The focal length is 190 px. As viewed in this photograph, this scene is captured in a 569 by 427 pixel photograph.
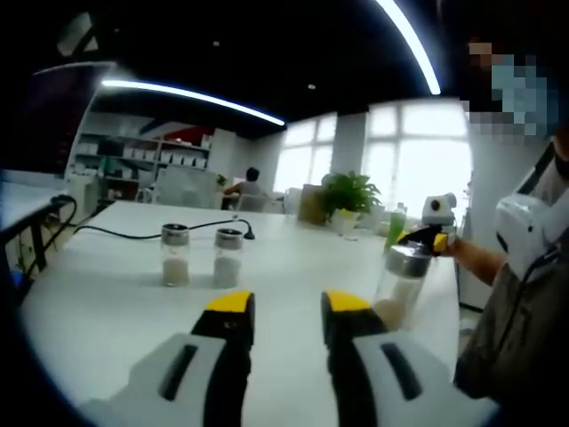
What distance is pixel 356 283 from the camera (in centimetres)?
37.7

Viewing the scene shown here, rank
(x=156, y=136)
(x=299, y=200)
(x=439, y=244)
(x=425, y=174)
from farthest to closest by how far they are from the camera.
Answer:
(x=156, y=136)
(x=425, y=174)
(x=299, y=200)
(x=439, y=244)

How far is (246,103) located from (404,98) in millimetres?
3330

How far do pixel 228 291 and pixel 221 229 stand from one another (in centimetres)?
10.1

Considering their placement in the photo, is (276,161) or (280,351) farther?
(276,161)

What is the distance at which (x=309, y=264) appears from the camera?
18.13 inches

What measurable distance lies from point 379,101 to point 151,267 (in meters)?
3.44

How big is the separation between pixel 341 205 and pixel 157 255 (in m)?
0.95

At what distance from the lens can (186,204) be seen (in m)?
1.35

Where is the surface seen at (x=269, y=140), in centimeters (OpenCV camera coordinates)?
(-49.2, -194.1, 487.1)

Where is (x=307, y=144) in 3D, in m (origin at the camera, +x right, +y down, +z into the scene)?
(0.417, -1.433, 3.803)

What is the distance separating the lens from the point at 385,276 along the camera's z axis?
189 mm

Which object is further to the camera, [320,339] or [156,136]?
[156,136]

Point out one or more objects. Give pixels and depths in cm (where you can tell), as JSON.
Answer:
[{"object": "black cable", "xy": [134, 236]}, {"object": "potted plant", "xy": [351, 197], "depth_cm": 101.9}]

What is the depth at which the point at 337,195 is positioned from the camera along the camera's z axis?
3.469 ft

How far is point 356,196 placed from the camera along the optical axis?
3.315 feet

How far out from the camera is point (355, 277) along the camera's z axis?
41.4cm

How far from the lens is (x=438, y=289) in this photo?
34.1cm
